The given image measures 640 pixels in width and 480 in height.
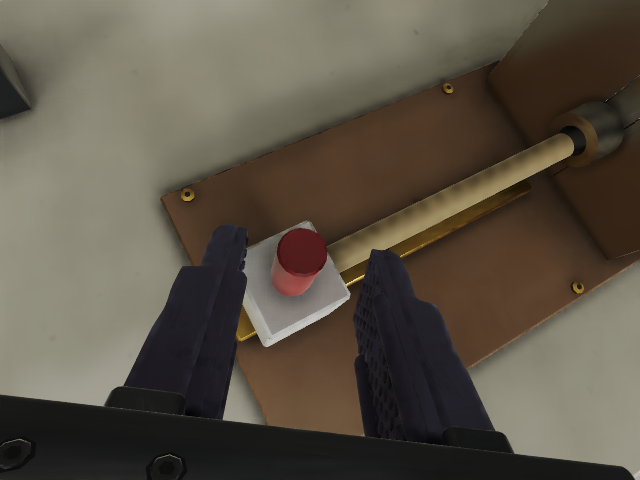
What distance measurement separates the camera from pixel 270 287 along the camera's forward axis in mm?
193

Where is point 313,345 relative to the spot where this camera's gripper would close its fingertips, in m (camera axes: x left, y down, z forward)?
(-0.002, 0.047, 0.097)

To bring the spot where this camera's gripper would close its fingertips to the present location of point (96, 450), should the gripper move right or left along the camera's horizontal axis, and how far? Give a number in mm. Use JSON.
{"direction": "left", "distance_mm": 22}

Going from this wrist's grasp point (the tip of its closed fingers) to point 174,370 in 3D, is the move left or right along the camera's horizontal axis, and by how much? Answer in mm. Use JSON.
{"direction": "left", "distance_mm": 21}

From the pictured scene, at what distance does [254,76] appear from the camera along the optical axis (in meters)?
0.30

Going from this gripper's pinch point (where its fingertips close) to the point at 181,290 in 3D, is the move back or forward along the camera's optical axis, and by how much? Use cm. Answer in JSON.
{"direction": "back", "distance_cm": 4.7}

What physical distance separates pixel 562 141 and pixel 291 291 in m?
0.17

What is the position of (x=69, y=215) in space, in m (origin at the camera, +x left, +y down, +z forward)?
(0.143, -0.014, 0.259)

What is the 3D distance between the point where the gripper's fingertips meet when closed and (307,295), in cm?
4.3

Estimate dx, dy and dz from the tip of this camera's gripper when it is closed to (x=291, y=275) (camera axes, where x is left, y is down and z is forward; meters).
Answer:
(0.004, 0.001, 0.004)

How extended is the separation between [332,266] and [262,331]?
0.04m

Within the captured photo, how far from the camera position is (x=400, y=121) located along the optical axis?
30.1 centimetres

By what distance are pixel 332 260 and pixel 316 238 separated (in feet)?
0.16

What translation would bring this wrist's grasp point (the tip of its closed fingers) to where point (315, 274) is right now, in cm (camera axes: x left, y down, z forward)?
(-0.4, 0.1, 0.6)

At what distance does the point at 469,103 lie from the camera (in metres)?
0.32

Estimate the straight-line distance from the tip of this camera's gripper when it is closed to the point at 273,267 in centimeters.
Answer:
2.5

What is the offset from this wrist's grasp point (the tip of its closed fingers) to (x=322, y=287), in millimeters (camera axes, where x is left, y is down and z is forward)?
(-7, 9, 43)

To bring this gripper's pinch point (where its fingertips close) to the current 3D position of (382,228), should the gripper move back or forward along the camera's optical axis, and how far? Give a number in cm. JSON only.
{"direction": "forward", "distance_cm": 6.2}

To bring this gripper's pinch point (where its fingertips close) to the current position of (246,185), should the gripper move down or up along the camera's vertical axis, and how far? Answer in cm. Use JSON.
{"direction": "up", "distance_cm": 4.4}

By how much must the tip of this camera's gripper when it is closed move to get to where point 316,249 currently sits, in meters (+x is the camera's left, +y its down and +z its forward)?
(-0.004, -0.008, 0.006)
